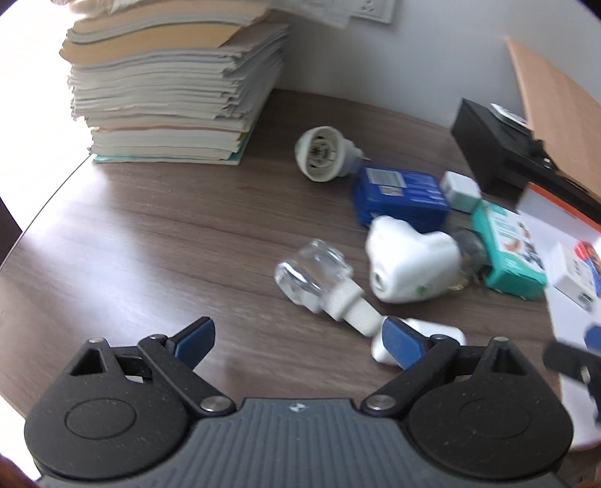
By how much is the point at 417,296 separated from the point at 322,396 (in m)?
0.093

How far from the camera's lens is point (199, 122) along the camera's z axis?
0.800ft

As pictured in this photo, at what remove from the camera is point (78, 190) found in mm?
252

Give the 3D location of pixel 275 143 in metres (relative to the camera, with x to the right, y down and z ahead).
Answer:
(-0.029, -0.140, 0.327)

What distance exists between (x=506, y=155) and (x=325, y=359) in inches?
12.91

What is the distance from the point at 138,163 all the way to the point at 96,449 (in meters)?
0.329

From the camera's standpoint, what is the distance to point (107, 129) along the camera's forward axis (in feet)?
0.829

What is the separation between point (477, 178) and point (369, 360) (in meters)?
0.317

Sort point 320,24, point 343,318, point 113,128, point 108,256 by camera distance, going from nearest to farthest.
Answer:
point 343,318
point 108,256
point 113,128
point 320,24

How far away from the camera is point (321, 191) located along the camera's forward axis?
27.6cm

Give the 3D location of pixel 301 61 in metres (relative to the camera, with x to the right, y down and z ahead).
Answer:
(0.005, -0.355, 0.420)

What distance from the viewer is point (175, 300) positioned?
0.618 ft

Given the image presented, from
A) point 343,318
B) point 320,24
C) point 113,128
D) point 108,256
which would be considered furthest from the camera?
point 320,24

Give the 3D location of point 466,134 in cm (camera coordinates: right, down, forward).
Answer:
(27.3, -19.8, 36.7)

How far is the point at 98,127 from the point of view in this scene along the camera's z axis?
249 millimetres

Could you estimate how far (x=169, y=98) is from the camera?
216 mm

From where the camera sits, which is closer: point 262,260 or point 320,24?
point 262,260

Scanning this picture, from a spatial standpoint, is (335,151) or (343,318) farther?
(335,151)

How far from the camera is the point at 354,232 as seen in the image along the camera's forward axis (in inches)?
9.69

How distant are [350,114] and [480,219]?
0.877 ft

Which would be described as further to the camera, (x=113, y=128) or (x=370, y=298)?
(x=113, y=128)

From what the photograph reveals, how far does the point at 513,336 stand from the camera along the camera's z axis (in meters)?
0.190

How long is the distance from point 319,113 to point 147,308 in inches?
14.60
